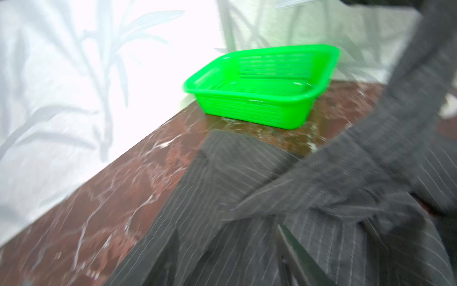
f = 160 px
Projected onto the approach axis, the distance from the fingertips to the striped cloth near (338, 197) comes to 7.2cm.
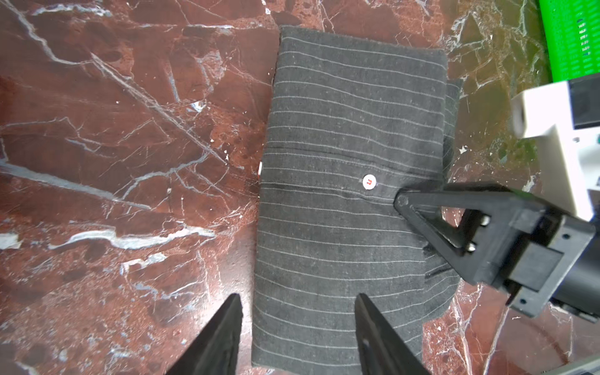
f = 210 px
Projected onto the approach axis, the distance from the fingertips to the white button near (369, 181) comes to 10.9cm.
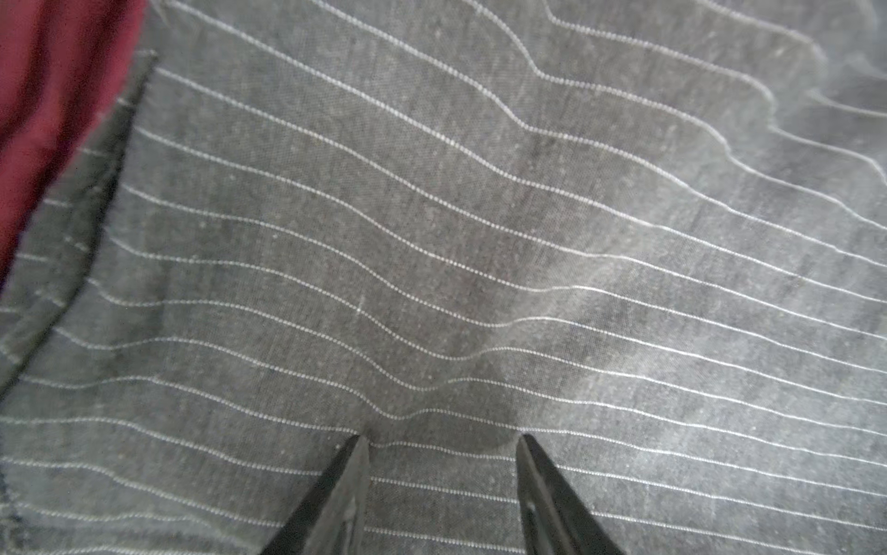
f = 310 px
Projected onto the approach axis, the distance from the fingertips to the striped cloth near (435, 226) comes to 2.4cm.
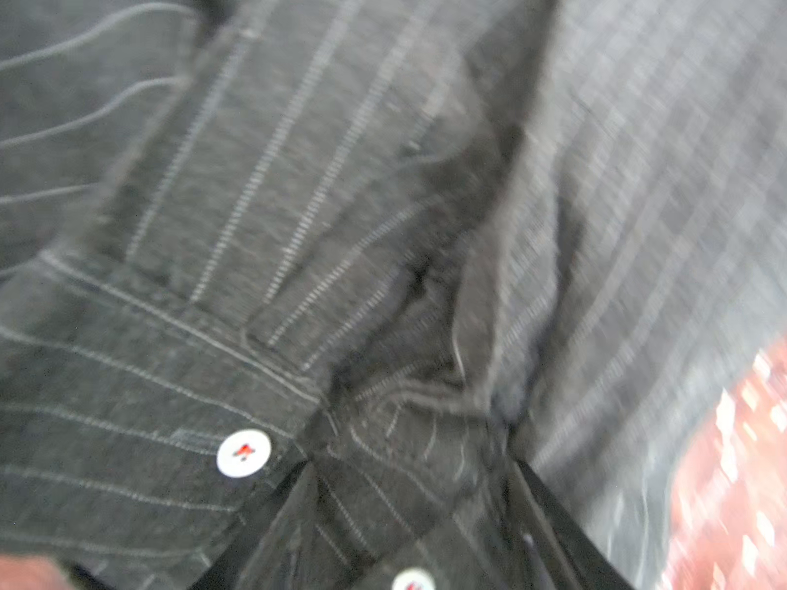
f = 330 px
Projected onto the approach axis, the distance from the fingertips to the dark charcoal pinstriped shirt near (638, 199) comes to 2.9cm.
